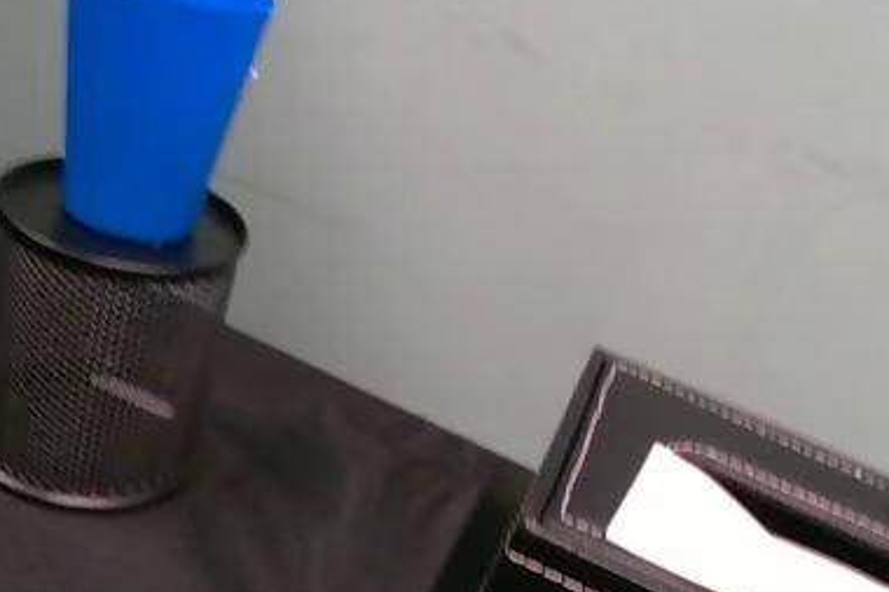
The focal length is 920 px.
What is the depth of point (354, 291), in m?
0.772
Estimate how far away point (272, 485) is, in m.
0.363
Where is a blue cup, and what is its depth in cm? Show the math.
Pixel: (164, 29)
Edges: (68, 70), (228, 123)
Size in the image = √((228 - 68)² + (123 - 70)²) = 169 px
Real size ≈ 4.9 cm
Depth = focal length · real size / size in the image = 920 · 4.9 / 169 = 26.7 cm
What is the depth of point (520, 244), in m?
0.712
